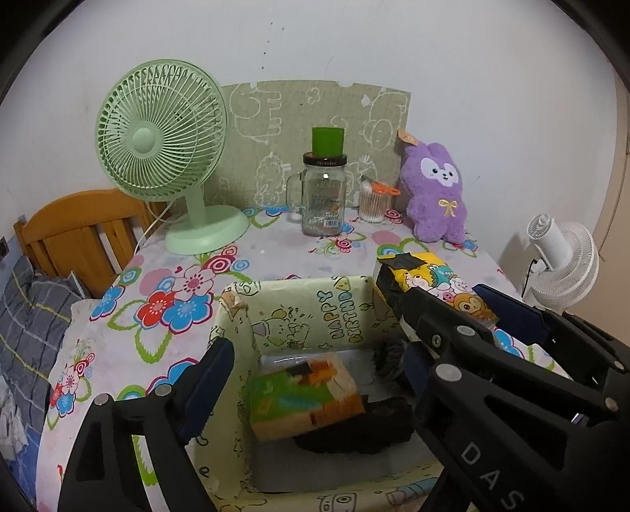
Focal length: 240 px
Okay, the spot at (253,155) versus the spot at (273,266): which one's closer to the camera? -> The spot at (273,266).
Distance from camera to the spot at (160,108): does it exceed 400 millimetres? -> No.
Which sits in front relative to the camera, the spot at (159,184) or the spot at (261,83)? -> The spot at (159,184).
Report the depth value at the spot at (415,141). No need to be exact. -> 422 millimetres.
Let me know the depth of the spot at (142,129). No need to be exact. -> 199 millimetres.
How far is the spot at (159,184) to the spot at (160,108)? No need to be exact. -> 108 millimetres.
